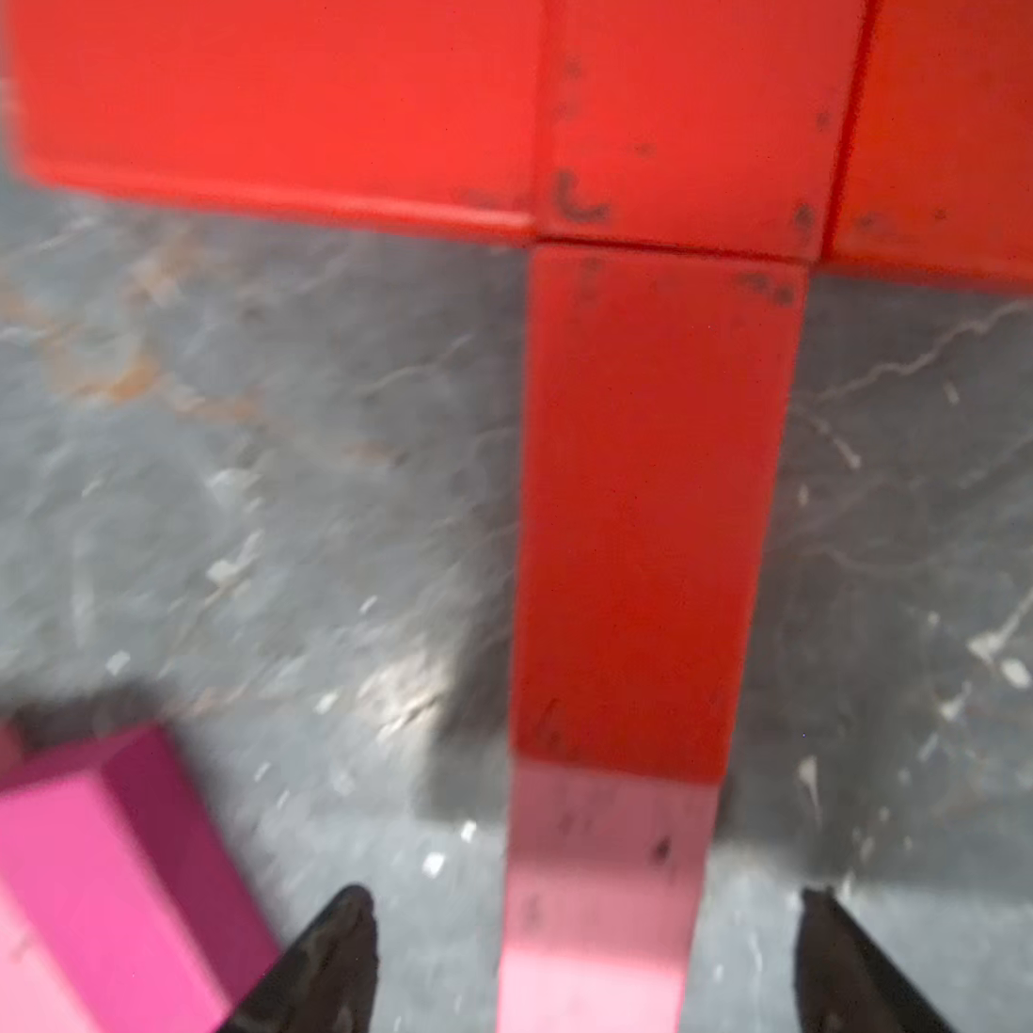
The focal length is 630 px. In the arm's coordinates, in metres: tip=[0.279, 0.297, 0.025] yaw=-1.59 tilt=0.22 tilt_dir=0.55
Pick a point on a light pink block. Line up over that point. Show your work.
Light pink block: pixel (589, 972)
Going straight down, the gripper lands at: (598, 917)
Offset right in the image ≈ -0.001 m
Offset up in the image ≈ -0.010 m
Image right, in the arm's axes = (cos(yaw), sin(yaw)) = (cos(-1.59), sin(-1.59)) = (-0.019, -1.000)
Image up, in the arm's axes = (-sin(yaw), cos(yaw)) = (1.000, -0.019)
Move = offset right × image right + offset up × image up = -0.001 × (-0.019, -1.000) + (-0.010) × (1.000, -0.019) = (-0.010, 0.001) m
Target = tip + move = (0.279, 0.297) + (-0.010, 0.001) = (0.269, 0.298) m
Length of the move = √((-0.010)² + 0.001²) = 0.010 m
Lined up already (within 0.02 m)? 0.010 < 0.02, so yes
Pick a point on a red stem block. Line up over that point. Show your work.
Red stem block: pixel (652, 500)
Going straight down, the gripper lands at: (598, 917)
Offset right in the image ≈ 0.007 m
Offset up in the image ≈ 0.060 m
Image right, in the arm's axes = (cos(yaw), sin(yaw)) = (cos(-1.59), sin(-1.59)) = (-0.019, -1.000)
Image up, in the arm's axes = (-sin(yaw), cos(yaw)) = (1.000, -0.019)
Move = offset right × image right + offset up × image up = 0.007 × (-0.019, -1.000) + 0.060 × (1.000, -0.019) = (0.060, -0.008) m
Target = tip + move = (0.279, 0.297) + (0.060, -0.008) = (0.339, 0.289) m
Length of the move = √(0.060² + (-0.008)²) = 0.061 m
Lined up already (within 0.02 m)? 0.061 ≥ 0.02, so no
